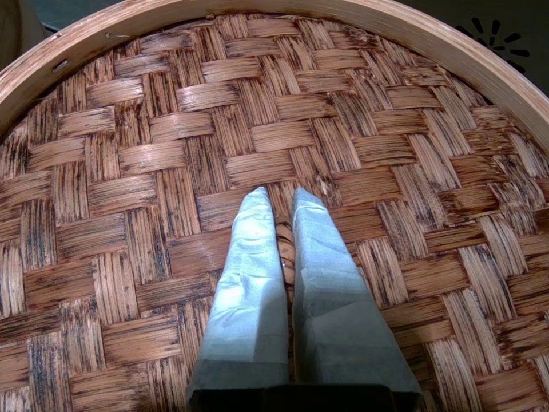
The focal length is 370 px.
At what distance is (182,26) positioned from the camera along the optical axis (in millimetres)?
172

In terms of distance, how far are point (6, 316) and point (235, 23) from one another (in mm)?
157

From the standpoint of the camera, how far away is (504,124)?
168mm

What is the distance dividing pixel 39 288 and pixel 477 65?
201 mm

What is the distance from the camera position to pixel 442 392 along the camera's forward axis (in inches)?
4.99

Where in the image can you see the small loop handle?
[284, 251]

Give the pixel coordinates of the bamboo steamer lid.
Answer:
(110, 171)

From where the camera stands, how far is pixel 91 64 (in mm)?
160

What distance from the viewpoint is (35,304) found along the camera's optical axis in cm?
12.4

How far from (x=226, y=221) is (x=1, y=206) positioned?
88 mm

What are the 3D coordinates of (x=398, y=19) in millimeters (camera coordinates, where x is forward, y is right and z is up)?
(172, 56, 85)

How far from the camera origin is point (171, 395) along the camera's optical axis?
11.8 cm

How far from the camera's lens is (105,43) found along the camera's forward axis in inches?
6.31

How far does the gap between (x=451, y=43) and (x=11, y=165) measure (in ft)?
0.64

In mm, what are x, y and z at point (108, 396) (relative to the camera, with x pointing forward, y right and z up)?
(117, -55, -63)

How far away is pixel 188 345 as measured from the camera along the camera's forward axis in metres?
0.12
